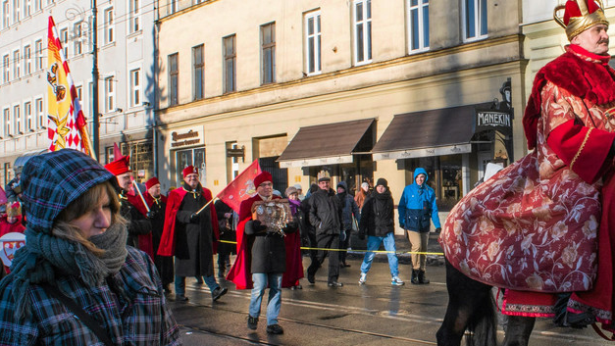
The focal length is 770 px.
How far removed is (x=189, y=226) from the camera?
12525mm

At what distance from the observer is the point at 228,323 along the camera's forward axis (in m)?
9.91

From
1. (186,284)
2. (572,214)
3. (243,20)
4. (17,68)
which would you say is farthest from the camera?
(17,68)

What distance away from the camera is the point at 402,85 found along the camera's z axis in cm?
2342

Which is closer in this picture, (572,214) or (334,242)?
(572,214)

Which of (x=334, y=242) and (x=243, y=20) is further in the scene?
(x=243, y=20)

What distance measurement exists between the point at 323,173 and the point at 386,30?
374 inches

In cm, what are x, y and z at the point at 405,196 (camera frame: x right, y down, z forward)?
(184, 45, 1444)

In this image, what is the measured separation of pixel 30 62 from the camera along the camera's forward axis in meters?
48.0

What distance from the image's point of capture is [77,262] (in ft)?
7.38

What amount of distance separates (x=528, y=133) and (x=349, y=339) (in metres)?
4.21

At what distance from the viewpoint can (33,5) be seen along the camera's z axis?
48.1 metres

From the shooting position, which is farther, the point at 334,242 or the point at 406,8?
the point at 406,8

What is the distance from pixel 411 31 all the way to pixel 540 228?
779 inches

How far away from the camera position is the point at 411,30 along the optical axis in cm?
2361

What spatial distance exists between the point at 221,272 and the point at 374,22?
12.1 m

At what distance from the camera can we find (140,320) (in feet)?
7.81

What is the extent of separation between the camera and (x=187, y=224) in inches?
494

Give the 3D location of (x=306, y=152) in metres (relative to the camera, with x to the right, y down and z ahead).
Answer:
(-0.02, -0.66, 25.70)

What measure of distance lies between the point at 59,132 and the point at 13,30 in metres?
40.0

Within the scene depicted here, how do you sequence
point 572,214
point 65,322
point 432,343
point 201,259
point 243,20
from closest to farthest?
1. point 65,322
2. point 572,214
3. point 432,343
4. point 201,259
5. point 243,20

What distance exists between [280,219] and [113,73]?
31.4 metres

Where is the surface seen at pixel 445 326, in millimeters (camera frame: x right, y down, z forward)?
(924, 1029, 5082)
